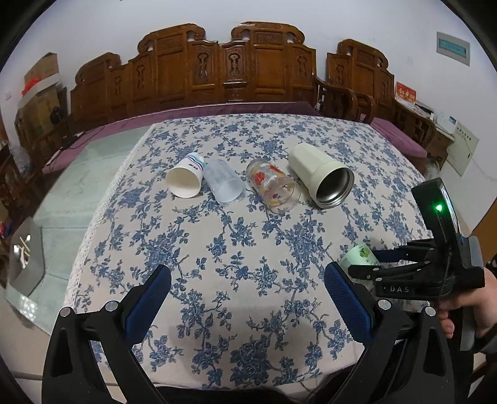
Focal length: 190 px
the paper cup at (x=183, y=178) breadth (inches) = 3
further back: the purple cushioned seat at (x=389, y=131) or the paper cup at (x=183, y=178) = purple cushioned seat
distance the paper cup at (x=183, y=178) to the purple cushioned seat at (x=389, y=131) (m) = 1.34
